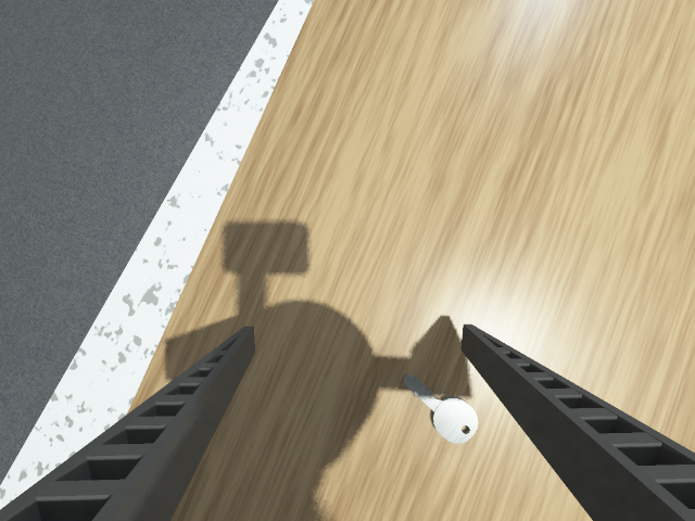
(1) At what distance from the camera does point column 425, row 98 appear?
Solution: The distance from the camera to point column 425, row 98 comes out to 6.7 in.
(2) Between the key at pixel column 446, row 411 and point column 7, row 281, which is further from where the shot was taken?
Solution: Of point column 7, row 281 and the key at pixel column 446, row 411, the one sitting further away is point column 7, row 281.
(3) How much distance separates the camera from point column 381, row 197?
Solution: From the viewpoint of this photo, point column 381, row 197 is 6.6 in away.
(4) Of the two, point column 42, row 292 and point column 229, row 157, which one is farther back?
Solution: Out of point column 42, row 292 and point column 229, row 157, the one further from the camera is point column 42, row 292.
